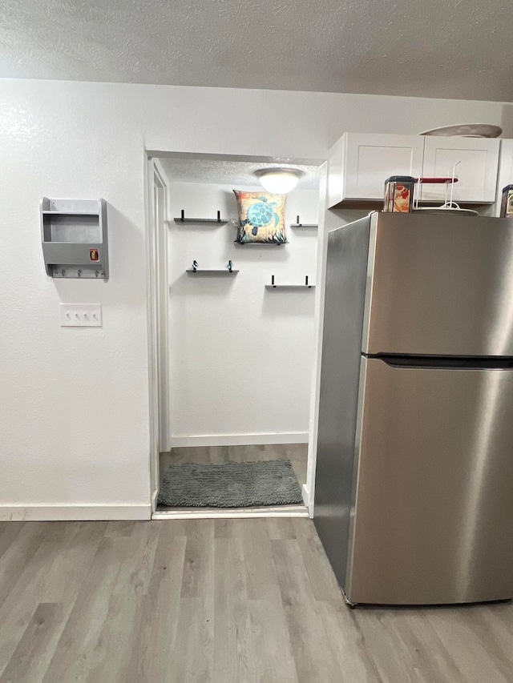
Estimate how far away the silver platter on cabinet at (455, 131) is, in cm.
187.4
